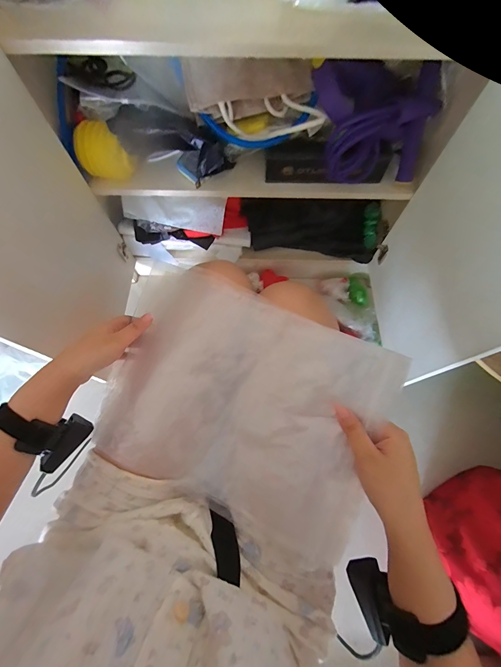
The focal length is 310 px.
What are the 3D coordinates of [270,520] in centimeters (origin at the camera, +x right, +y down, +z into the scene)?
(2.3, 22.0, 36.5)

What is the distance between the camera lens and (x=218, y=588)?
27.5 centimetres

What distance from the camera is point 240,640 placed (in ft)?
0.771

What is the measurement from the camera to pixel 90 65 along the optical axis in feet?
1.817

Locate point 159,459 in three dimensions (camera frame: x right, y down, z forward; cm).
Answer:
(-11.2, 15.6, 38.2)

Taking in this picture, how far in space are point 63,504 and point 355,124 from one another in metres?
0.730

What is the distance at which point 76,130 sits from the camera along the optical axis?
22.87 inches

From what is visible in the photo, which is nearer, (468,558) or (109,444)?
(109,444)

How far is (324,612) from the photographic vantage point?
37.2 centimetres

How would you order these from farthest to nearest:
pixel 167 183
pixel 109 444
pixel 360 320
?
pixel 360 320
pixel 167 183
pixel 109 444

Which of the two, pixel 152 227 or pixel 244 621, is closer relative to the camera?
pixel 244 621

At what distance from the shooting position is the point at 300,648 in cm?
34.9

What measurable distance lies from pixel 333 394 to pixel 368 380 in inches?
1.65

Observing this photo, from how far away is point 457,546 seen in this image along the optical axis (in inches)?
23.86

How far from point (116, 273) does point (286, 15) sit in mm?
613

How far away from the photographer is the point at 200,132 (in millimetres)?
583

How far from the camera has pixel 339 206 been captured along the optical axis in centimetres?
82.0

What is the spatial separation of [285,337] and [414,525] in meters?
0.222

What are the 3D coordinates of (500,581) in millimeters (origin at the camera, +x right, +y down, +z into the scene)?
(407, 403, 504)

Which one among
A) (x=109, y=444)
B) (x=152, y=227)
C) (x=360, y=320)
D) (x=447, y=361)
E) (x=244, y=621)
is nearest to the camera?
(x=244, y=621)

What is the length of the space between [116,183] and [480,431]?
43.12 inches

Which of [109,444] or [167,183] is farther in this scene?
[167,183]

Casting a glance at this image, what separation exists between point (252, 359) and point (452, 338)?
38.8cm
